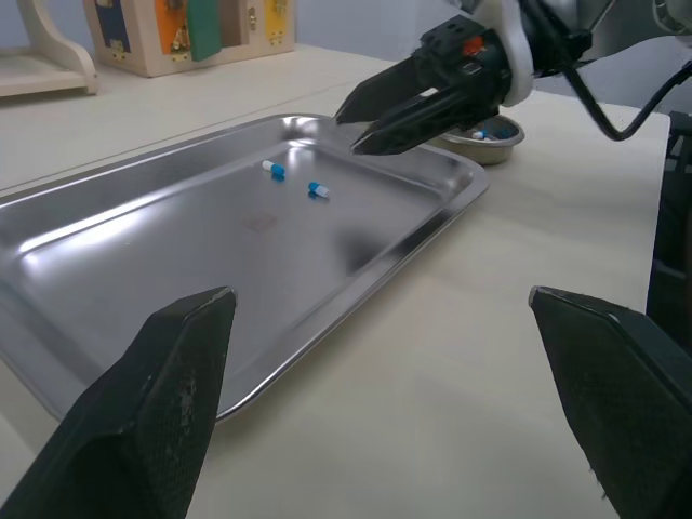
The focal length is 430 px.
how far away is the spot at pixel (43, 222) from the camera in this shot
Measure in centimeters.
I'd say 25.0 cm.
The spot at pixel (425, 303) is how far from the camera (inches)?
Estimated at 9.0 in.
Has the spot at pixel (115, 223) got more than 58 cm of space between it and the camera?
no
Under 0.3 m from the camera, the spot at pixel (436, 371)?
yes
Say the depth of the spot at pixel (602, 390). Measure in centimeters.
7.5 cm or so.
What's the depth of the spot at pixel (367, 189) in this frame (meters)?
Maybe 0.333 m.
